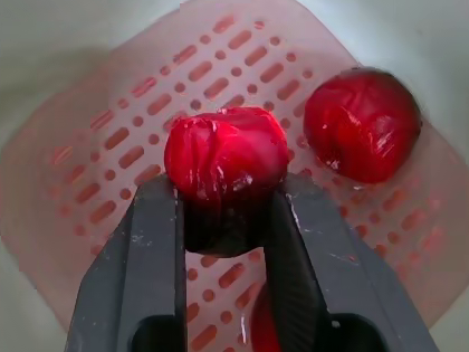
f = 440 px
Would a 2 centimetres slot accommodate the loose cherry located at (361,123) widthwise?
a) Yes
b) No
b
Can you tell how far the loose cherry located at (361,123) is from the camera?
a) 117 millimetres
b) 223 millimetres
a
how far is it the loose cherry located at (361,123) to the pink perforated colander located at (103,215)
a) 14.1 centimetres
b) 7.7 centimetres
b
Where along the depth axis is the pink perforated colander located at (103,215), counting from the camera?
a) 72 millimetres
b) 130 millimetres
b
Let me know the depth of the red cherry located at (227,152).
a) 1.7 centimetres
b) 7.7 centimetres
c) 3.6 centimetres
b
